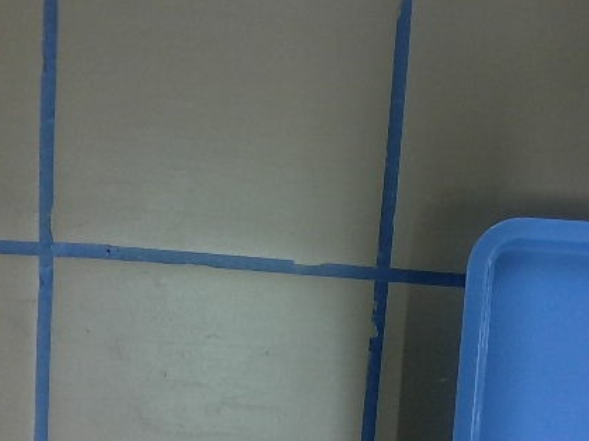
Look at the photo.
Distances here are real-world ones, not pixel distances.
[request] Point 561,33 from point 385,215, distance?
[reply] Around 17.5 cm.
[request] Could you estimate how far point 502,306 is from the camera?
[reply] 45.7 cm or so.
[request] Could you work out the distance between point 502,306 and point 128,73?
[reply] That's roughly 31.2 cm.
